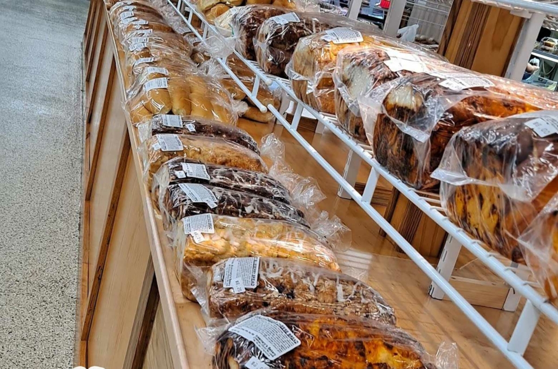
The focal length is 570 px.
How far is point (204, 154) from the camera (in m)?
1.362
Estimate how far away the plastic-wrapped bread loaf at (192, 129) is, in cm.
154.7
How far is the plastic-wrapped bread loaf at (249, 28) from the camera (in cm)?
154.0
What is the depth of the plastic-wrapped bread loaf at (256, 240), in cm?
98.7
